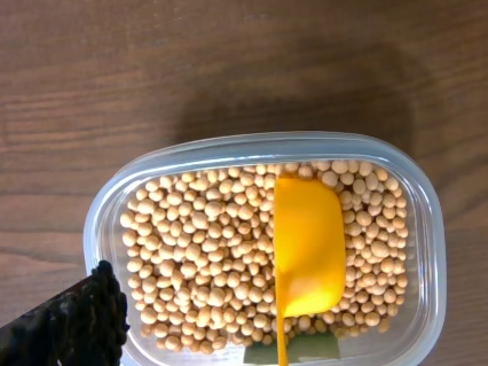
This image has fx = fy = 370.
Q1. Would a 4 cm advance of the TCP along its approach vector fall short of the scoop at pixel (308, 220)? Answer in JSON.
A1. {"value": true}

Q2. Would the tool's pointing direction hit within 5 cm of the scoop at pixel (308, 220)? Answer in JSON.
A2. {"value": true}

